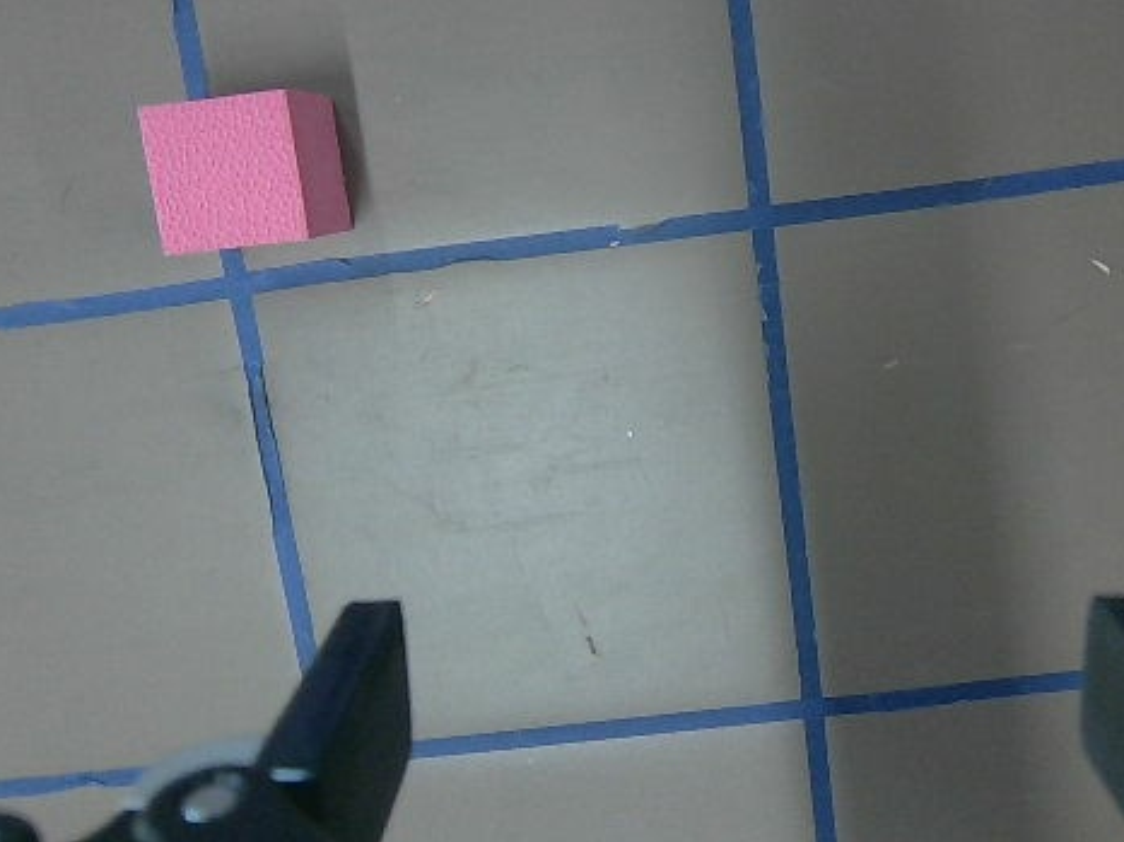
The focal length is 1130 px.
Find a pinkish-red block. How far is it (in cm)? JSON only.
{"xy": [244, 170], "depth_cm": 44.3}
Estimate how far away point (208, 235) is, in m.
0.448
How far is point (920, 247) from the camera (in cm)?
50.3
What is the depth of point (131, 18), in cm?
49.3
